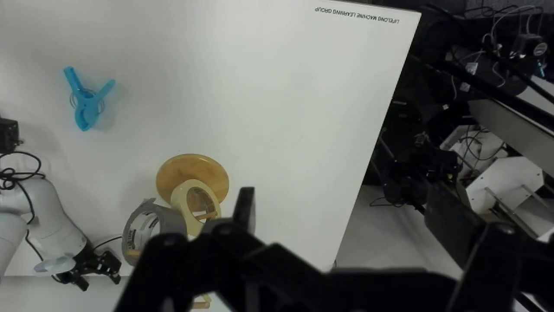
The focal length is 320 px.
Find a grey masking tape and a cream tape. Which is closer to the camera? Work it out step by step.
Grey masking tape: pixel (170, 223), depth ≈ 51.2 cm
Cream tape: pixel (193, 193), depth ≈ 64.1 cm
Depths: 51.2 < 64.1
Closer to the camera: grey masking tape
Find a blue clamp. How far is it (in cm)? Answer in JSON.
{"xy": [89, 99], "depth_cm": 58.6}
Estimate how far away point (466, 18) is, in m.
0.959
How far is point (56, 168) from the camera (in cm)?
68.8
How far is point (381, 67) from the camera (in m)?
0.622
